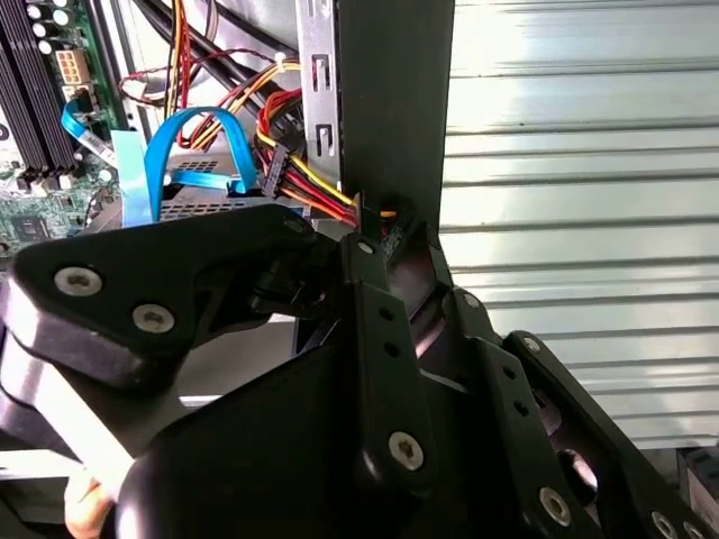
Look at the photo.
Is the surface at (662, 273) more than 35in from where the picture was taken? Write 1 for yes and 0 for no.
0
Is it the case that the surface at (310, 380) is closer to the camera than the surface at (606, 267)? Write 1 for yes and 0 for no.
1
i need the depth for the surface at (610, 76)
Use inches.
12.1in
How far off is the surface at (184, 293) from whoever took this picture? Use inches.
3.1in
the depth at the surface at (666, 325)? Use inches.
16.7in
